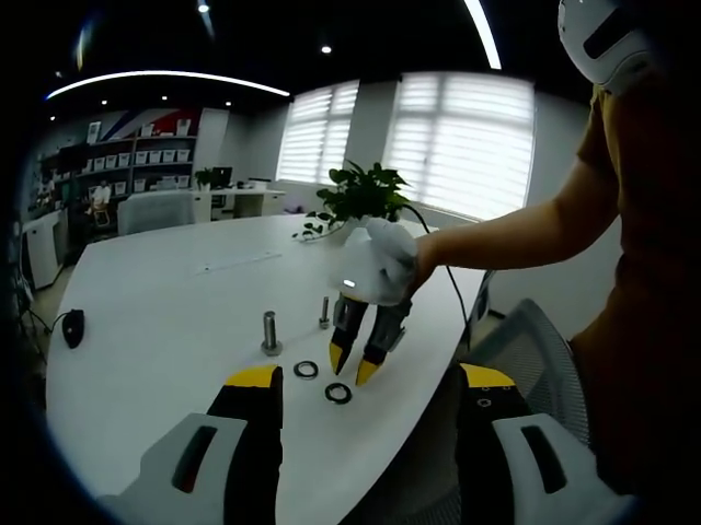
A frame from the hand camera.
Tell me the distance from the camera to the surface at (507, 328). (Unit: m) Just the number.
0.3
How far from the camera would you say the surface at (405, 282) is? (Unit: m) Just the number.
0.2
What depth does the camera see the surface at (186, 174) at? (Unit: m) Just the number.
3.4
